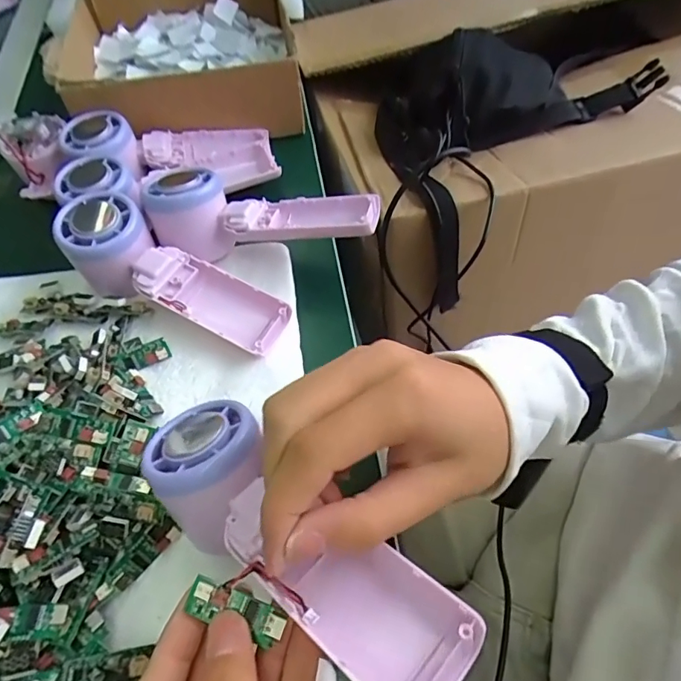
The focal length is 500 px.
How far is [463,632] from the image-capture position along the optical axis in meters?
0.168

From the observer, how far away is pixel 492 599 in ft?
1.170

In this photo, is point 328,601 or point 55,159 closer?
point 328,601

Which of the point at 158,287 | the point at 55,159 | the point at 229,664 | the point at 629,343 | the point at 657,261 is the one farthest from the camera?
the point at 657,261

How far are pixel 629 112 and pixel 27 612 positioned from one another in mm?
585

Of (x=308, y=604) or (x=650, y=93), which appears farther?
(x=650, y=93)

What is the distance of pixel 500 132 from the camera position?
1.519 feet

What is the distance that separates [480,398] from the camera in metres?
0.210

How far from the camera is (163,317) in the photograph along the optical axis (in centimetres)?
34.7

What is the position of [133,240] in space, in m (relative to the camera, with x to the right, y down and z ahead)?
(-0.139, -0.067, 0.337)

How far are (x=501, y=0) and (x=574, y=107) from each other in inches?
7.50

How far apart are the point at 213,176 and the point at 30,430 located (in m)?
0.199

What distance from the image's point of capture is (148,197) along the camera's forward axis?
0.340 meters

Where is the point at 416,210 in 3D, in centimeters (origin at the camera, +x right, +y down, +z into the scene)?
(6.3, -10.8, 41.5)

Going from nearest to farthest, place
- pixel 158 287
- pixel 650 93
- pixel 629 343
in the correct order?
pixel 629 343, pixel 158 287, pixel 650 93

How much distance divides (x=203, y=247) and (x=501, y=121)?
0.291 meters

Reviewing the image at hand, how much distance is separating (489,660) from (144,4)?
2.170 ft

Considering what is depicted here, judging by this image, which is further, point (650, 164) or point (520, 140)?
point (520, 140)

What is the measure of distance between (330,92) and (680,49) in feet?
1.239

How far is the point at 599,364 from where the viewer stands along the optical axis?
0.840 ft

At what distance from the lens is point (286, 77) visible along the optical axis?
0.409 m

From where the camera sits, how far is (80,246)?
0.320 meters

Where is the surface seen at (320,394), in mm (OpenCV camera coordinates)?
(-8, 21, 192)
